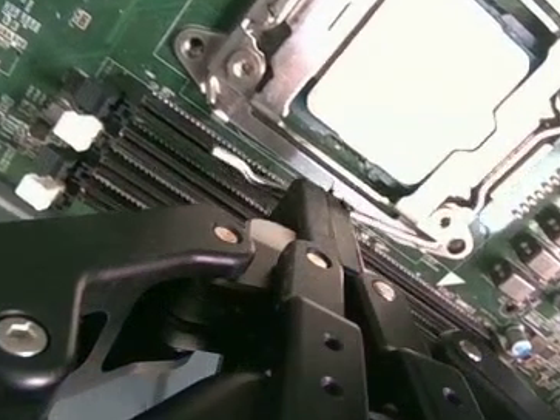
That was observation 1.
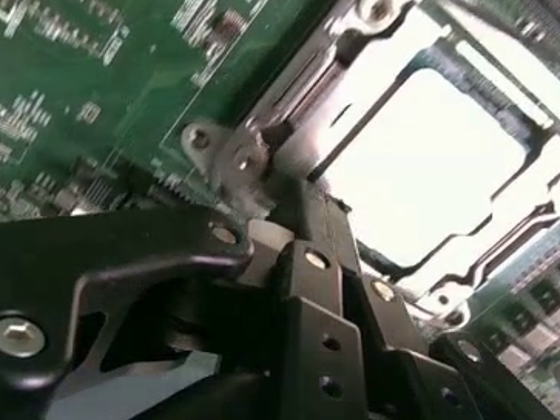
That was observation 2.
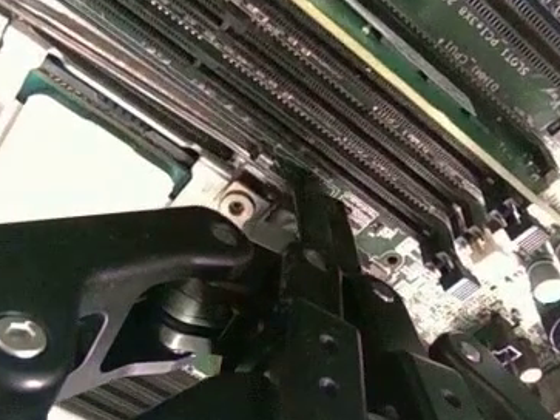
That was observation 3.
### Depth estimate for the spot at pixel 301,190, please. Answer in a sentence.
I'd say 15.1 cm.

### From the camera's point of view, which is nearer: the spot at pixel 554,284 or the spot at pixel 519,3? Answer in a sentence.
The spot at pixel 519,3 is nearer.

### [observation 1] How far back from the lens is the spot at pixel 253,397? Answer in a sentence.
It's roughly 8.3 cm from the lens.

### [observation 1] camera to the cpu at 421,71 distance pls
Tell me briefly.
Roughly 15.2 cm.

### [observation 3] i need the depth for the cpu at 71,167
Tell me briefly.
Approximately 14.7 cm.

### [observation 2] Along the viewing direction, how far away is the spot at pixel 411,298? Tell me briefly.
Roughly 17.7 cm from the viewpoint.

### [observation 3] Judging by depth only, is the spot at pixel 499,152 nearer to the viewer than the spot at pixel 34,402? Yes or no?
no

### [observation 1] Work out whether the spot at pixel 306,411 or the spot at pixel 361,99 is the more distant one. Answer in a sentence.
That would be the spot at pixel 361,99.

